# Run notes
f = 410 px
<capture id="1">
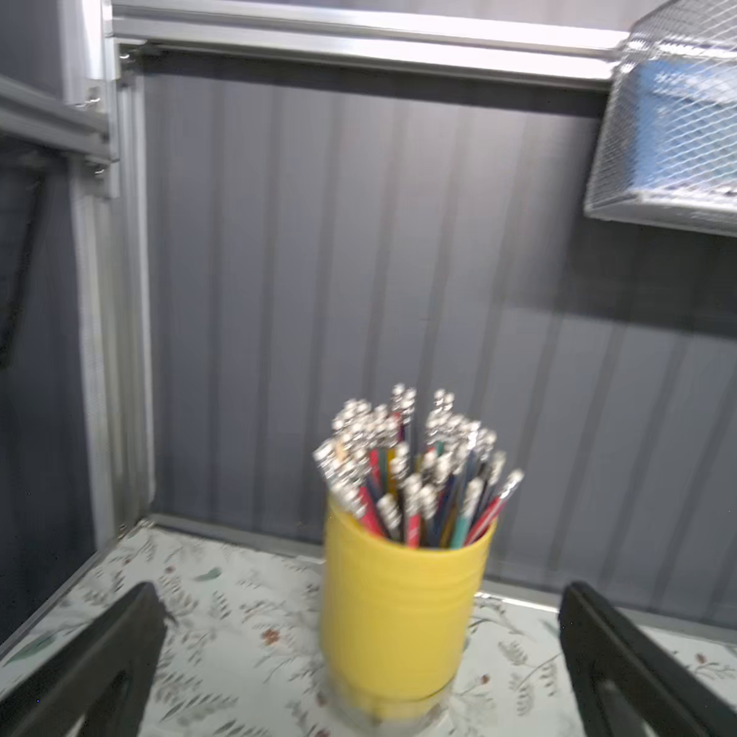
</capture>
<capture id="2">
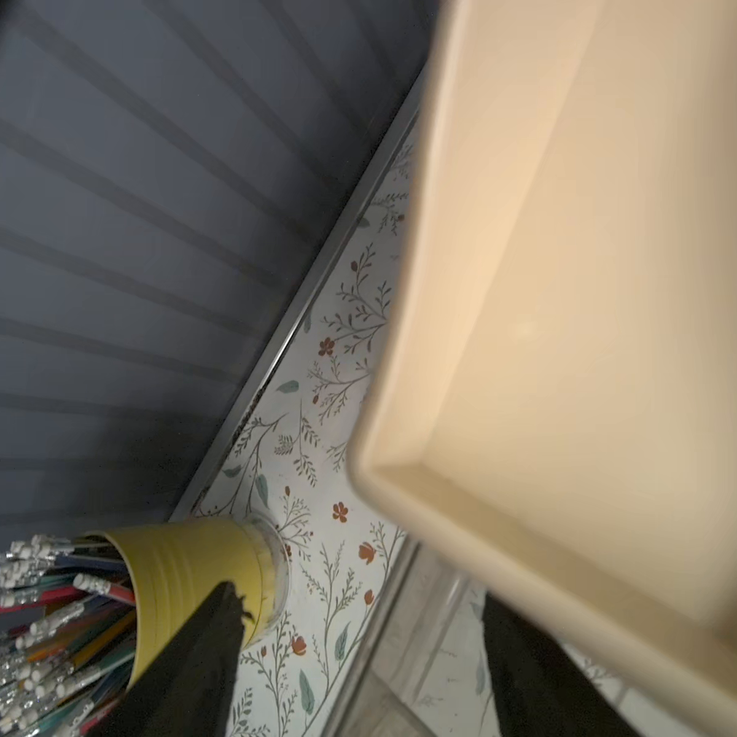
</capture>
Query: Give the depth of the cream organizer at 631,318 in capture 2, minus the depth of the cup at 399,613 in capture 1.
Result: -17cm
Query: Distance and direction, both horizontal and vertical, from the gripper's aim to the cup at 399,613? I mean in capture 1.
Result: 2cm right; 14cm down
